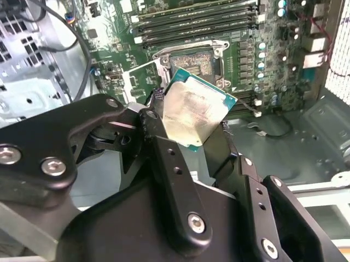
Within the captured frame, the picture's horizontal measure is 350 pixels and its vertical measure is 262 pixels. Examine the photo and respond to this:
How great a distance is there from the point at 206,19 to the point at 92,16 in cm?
14.0

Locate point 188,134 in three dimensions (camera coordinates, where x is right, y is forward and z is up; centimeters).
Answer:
(1.0, 15.4, -0.4)

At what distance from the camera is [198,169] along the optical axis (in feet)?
0.912

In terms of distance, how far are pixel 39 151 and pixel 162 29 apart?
9.77 inches

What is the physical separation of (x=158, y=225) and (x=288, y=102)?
0.329 meters

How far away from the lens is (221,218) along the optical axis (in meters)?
0.077

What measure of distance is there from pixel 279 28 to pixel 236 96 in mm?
102

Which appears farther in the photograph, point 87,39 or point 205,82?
point 87,39

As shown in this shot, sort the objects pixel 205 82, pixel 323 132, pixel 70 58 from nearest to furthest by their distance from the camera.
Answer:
pixel 205 82 < pixel 323 132 < pixel 70 58

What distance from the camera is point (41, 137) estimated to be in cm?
6.7

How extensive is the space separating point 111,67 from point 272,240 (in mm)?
289

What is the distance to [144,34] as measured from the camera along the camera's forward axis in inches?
10.72

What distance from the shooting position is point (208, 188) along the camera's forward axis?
88mm

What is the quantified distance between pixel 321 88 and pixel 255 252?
290mm

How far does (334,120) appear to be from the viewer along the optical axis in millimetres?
245

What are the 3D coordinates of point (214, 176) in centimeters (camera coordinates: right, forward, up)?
(2.4, 12.8, -2.8)

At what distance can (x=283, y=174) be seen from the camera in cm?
25.0

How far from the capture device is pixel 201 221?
6.3 cm

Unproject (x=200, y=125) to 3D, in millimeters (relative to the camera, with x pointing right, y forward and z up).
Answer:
(18, 150, 3)

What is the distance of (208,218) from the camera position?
0.214ft

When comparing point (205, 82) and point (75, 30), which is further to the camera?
point (75, 30)

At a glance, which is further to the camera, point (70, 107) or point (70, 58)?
point (70, 58)

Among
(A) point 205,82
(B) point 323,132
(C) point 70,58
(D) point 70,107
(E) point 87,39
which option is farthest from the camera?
(C) point 70,58
